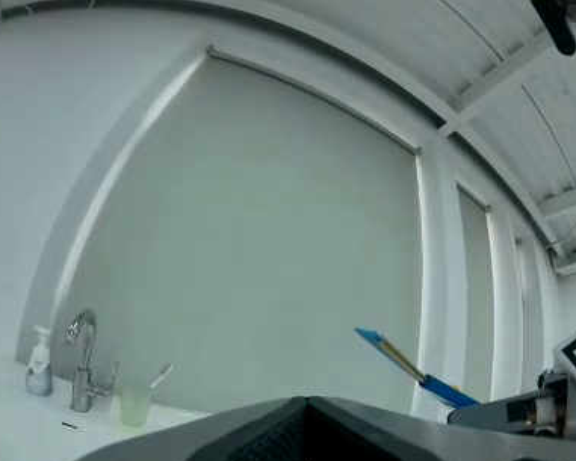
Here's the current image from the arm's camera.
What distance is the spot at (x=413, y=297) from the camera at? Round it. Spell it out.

one hundred six centimetres

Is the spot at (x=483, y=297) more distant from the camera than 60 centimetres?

yes

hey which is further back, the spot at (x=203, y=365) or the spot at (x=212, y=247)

the spot at (x=212, y=247)

